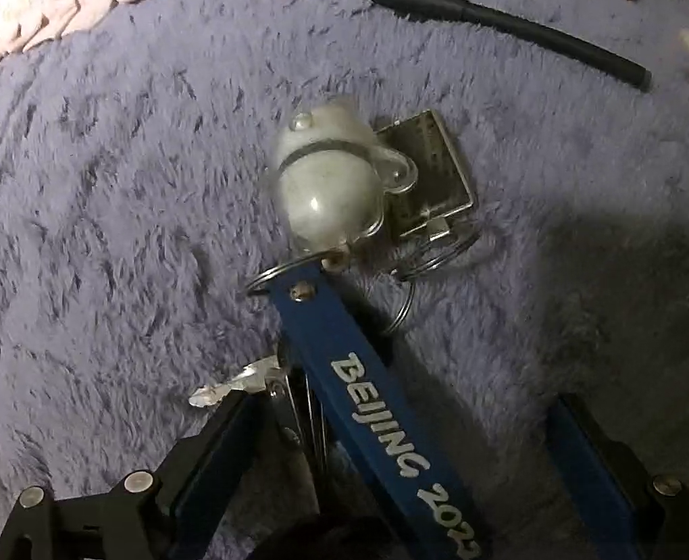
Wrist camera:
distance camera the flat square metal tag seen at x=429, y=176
About 0.129 meters
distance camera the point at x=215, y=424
About 0.094 meters
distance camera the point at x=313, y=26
About 0.172 meters
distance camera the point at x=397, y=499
About 0.081 meters
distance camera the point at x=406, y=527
About 0.080 meters
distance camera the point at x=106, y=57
About 0.201 meters
